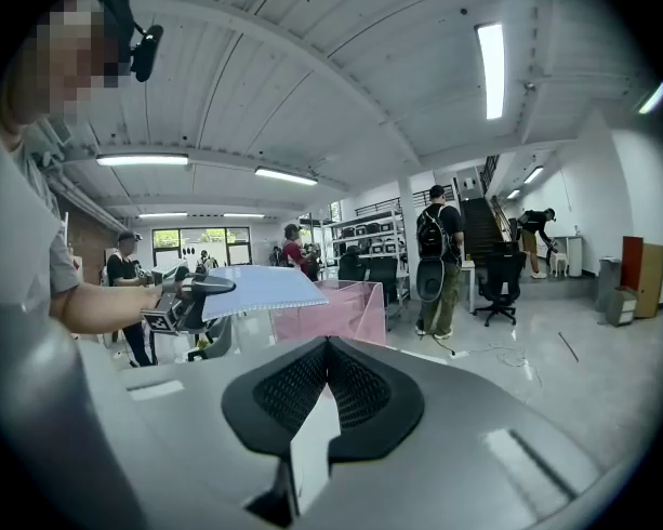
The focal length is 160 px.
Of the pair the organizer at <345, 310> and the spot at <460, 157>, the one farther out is the spot at <460, 157>.
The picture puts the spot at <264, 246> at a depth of 5.64 m.
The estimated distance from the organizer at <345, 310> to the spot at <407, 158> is 3.48 m.
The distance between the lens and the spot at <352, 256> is 1.88 m.
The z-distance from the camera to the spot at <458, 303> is 2.51 m.
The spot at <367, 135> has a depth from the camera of 2.06 m.
